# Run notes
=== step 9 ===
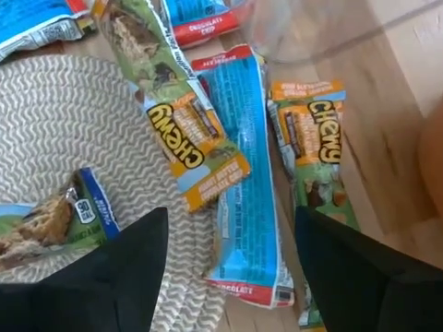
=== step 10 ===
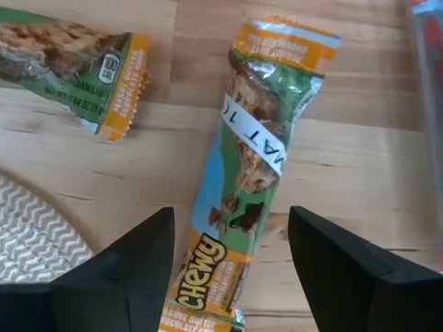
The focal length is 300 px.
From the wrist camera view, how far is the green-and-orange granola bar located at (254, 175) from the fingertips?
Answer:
1.8 centimeters
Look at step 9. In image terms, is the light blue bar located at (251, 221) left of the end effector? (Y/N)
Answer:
N
